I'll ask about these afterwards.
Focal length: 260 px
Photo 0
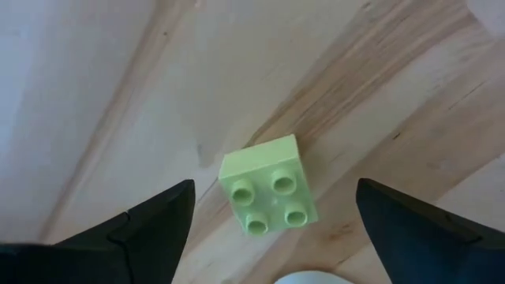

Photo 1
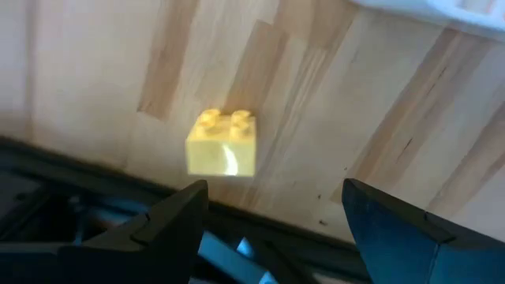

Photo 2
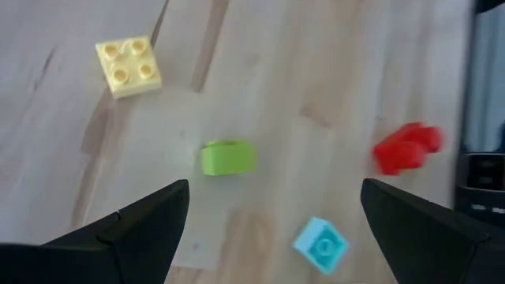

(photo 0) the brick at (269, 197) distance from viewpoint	97 millimeters
